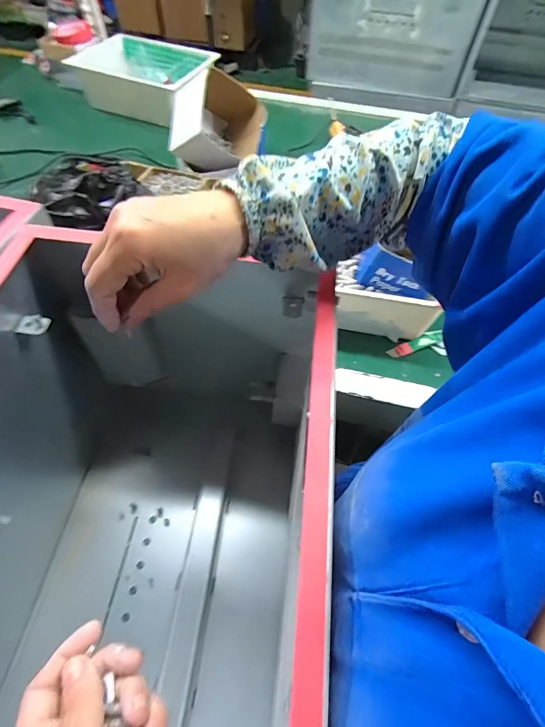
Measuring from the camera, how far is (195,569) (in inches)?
18.86

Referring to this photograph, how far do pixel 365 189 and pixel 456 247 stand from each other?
7.7cm

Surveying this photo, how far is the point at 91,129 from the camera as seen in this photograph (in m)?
1.138

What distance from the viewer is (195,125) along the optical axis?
2.229 feet

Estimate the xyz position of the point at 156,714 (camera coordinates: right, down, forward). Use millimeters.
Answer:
(-61, 186, 201)

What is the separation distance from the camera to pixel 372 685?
18.3 cm

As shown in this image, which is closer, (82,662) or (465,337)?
(82,662)

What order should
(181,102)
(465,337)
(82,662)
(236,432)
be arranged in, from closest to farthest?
(82,662), (465,337), (236,432), (181,102)

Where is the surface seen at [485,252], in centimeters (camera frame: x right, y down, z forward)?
(14.3, -7.4, 25.5)

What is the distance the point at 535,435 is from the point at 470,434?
0.111 ft

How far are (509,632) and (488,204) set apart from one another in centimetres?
23.0

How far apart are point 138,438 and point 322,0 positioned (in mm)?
1419

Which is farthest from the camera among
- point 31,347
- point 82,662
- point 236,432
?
point 236,432

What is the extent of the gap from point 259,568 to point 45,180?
0.697m

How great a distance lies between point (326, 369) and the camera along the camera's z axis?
0.291m

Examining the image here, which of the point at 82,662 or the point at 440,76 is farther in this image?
the point at 440,76

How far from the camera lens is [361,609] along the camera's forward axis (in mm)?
210

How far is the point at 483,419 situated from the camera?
210 mm

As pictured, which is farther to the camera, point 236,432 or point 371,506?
point 236,432

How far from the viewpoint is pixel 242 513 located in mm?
517

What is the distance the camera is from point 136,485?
20.66 inches

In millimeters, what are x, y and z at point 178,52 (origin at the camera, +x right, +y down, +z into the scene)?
(-268, -886, 1079)

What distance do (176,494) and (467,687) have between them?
1.427 feet
